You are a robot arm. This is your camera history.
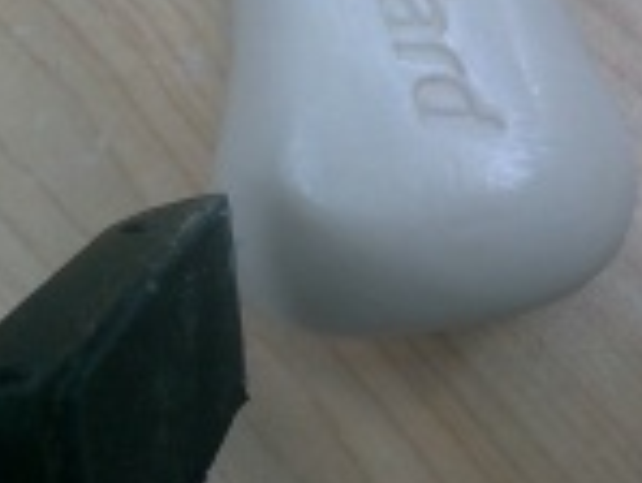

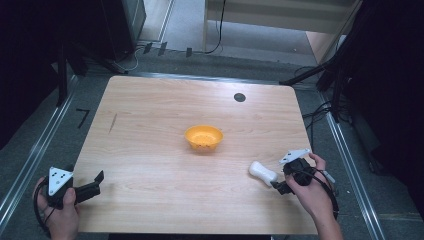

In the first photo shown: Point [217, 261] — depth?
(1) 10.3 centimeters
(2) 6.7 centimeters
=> 1
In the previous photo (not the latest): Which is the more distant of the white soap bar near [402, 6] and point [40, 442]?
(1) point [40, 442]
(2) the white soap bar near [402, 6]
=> 2
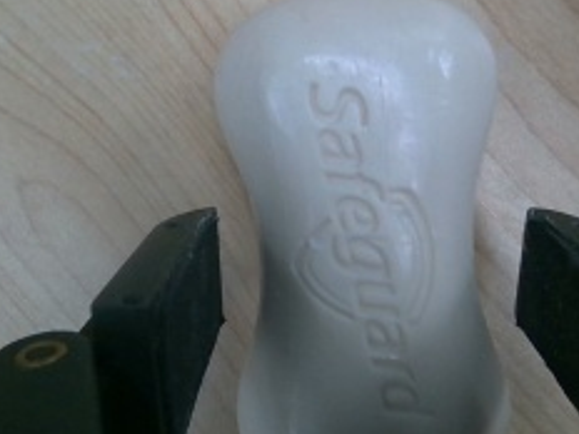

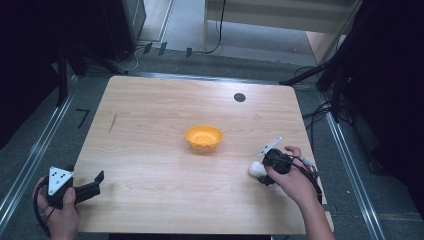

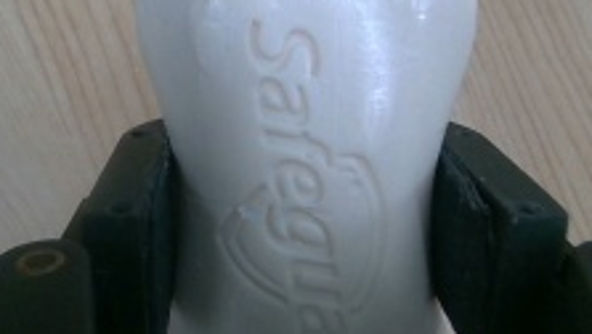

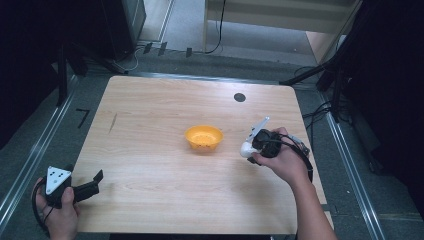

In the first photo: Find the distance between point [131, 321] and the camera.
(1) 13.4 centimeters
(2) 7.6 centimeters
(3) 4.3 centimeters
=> 2
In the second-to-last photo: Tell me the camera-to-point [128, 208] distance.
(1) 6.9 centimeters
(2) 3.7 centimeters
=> 1
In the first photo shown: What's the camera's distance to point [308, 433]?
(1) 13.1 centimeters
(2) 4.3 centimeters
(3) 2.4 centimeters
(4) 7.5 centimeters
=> 1
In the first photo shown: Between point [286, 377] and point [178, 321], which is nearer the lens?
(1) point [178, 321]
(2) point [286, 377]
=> 1
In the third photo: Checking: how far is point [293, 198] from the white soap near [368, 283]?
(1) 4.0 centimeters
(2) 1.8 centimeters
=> 2
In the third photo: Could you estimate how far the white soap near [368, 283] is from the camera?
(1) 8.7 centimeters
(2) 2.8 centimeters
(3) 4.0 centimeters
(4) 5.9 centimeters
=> 1
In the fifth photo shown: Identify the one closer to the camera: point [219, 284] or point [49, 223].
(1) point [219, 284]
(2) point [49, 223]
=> 1
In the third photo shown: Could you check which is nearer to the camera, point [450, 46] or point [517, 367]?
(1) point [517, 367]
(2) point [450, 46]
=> 2
